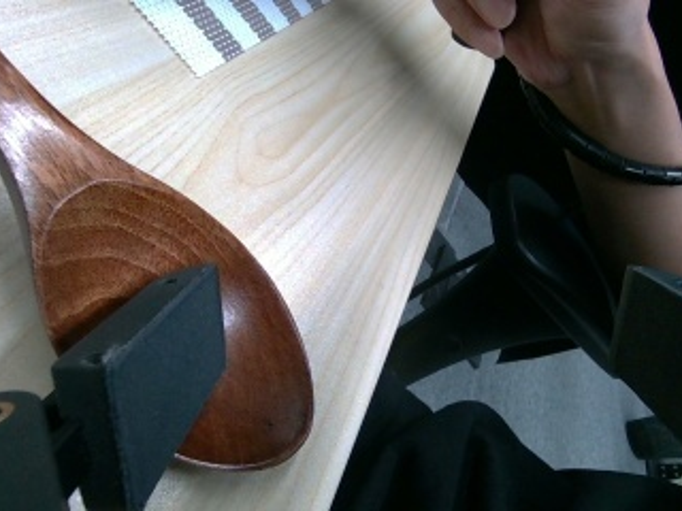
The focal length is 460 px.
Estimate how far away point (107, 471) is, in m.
0.06
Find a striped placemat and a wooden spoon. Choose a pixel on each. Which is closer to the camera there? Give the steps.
Striped placemat: at (209, 28), depth ≈ 14.0 cm
Wooden spoon: at (116, 231), depth ≈ 7.7 cm
Comparison: 7.7 < 14.0
Closer to the camera: wooden spoon
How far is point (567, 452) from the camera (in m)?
1.66
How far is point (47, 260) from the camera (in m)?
0.07
